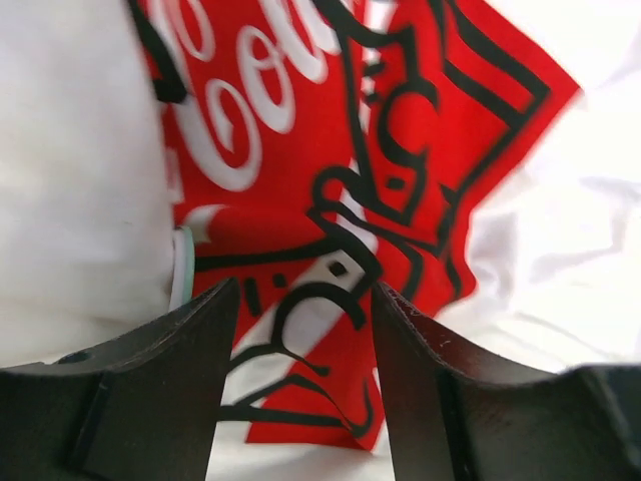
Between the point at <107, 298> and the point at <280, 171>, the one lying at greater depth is the point at <280, 171>.
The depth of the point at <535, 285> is 207mm.
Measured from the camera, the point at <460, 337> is 93mm away.
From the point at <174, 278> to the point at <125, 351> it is 50mm.
